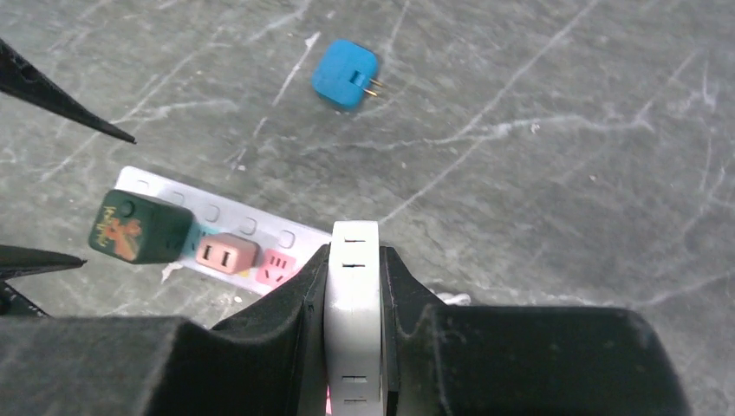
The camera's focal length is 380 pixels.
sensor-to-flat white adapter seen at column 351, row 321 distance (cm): 11.1
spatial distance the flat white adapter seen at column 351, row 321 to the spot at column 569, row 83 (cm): 38.8
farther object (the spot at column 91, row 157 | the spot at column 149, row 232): spot at column 91, row 157
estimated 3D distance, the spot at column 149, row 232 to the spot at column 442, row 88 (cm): 31.8
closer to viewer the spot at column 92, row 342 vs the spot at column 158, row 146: spot at column 92, row 342
